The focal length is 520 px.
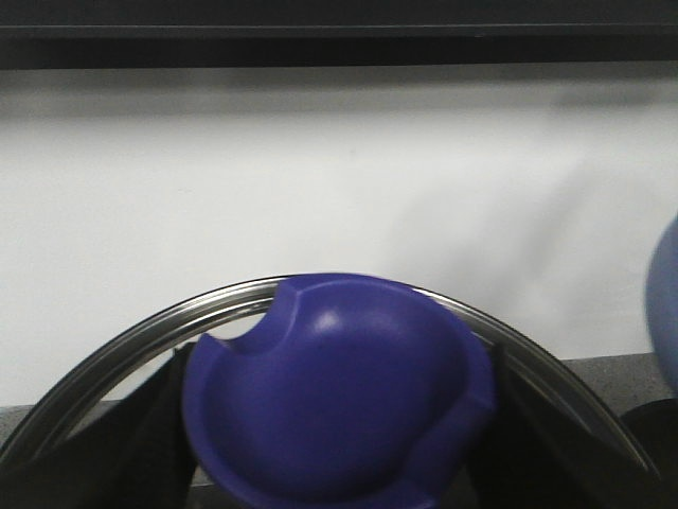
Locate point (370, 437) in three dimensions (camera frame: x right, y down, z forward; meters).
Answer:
(0.006, 0.042, 0.108)

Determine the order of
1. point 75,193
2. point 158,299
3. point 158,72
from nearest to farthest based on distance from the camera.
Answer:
1. point 158,72
2. point 75,193
3. point 158,299

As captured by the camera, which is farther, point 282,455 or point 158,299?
point 158,299

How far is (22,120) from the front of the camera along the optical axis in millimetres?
357

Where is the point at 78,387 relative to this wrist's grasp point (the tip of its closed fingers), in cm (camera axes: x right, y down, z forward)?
(-7.5, 1.2, 3.7)

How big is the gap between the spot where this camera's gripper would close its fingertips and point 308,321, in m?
0.015

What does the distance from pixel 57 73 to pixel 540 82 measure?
341 mm

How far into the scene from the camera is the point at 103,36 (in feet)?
0.916

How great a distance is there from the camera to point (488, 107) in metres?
0.400

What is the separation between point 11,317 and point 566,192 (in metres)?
0.468

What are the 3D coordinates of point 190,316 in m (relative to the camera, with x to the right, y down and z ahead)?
(-0.050, 0.028, 0.175)

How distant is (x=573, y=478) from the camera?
0.067 metres

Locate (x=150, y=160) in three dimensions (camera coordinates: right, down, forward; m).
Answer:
(-0.137, -0.053, 0.382)

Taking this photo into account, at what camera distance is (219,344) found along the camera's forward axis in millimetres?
108

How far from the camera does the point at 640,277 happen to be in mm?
493

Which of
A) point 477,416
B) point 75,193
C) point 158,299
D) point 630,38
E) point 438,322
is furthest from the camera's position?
point 158,299

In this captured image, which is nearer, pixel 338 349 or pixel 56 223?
pixel 338 349

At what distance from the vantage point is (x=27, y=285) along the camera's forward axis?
16.38 inches

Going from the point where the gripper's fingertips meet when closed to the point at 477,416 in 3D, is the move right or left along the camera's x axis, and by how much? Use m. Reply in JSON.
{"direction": "right", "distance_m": 0.026}

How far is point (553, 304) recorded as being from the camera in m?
0.496

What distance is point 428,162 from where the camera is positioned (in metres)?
0.413

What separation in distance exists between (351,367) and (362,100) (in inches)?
11.67

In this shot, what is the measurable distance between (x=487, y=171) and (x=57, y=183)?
1.071 ft

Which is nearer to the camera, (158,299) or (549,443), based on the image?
(549,443)

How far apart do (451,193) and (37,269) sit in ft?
1.093

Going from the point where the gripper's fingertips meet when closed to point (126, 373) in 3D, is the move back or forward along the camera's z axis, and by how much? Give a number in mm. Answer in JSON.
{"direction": "forward", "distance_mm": 45}

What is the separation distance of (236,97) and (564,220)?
11.47 inches
